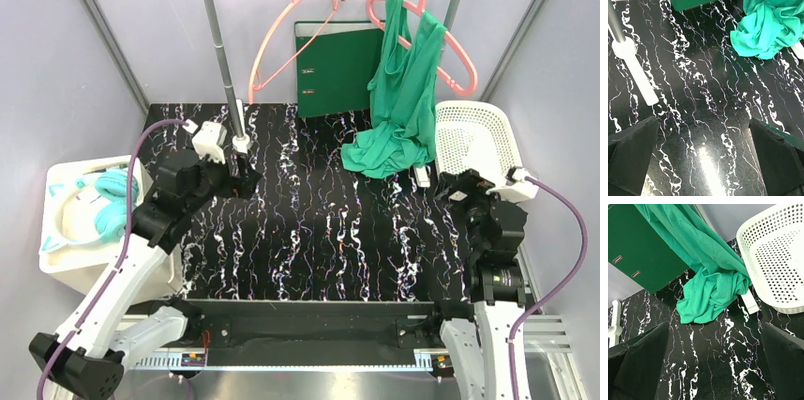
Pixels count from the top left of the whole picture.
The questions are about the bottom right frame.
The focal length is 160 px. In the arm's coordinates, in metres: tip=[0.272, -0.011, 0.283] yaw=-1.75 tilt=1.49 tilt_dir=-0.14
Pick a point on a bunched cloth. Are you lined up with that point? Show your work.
Bunched cloth: at (710, 291)
Spot straight below the gripper: (771, 378)
Gap right in the image ~ -0.119 m
Gap up in the image ~ 0.241 m
Image right, in the arm's axes = (cos(yaw), sin(yaw)) = (cos(-1.75), sin(-1.75)) = (-0.178, -0.984)
Image up, in the arm's axes = (-sin(yaw), cos(yaw)) = (0.984, -0.178)
Move = gap right * image right + gap up * image up = -0.119 * (-0.178, -0.984) + 0.241 * (0.984, -0.178) = (0.258, 0.074) m
Goal = tip + move = (0.272, -0.011) + (0.258, 0.074) = (0.530, 0.063) m
Distance to move = sqrt(0.258**2 + 0.074**2) = 0.268 m
Lined up (within 0.02 m)? 0.268 >= 0.02, so no
